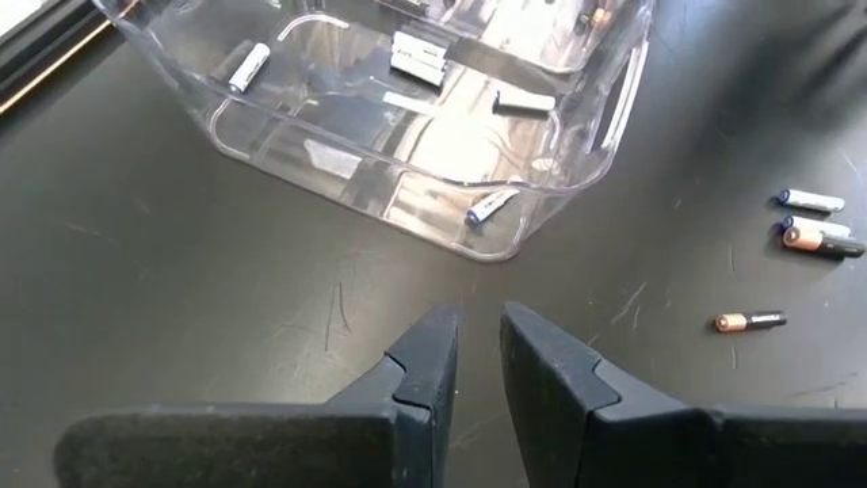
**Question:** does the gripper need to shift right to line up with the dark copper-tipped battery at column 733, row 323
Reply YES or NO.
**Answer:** YES

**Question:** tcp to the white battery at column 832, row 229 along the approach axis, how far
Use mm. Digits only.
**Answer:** 184

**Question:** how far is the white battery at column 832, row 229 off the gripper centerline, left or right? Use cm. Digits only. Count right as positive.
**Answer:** 25.6

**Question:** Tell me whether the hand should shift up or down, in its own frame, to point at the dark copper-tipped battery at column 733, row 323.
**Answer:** down

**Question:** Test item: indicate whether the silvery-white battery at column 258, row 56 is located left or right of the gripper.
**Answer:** left

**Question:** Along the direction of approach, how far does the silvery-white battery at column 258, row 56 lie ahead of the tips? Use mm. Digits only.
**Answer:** 237

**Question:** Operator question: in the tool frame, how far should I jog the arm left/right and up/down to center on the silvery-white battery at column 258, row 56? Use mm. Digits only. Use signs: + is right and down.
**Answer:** (-137, -78)

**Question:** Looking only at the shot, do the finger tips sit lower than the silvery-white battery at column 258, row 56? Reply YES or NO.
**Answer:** YES

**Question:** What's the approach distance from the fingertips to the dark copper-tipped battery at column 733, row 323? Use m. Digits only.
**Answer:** 0.137

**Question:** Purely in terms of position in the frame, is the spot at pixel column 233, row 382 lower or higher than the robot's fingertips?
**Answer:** lower

